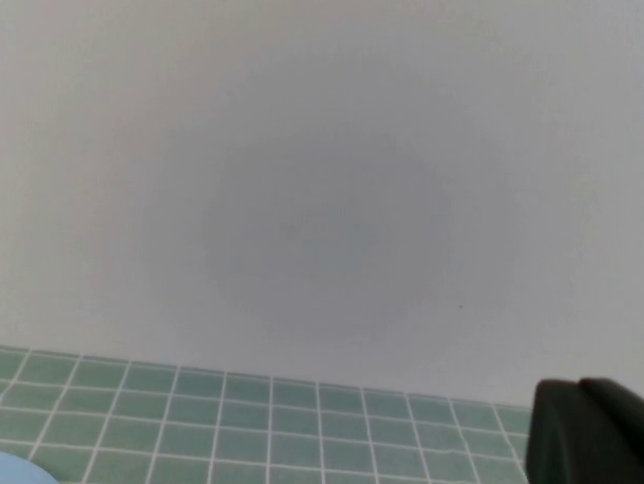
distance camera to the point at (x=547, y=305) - 64.6 cm
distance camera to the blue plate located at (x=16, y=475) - 48.6 cm
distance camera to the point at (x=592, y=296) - 64.3 cm
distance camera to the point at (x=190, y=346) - 64.8 cm
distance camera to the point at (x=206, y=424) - 58.6 cm
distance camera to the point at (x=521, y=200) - 59.2 cm
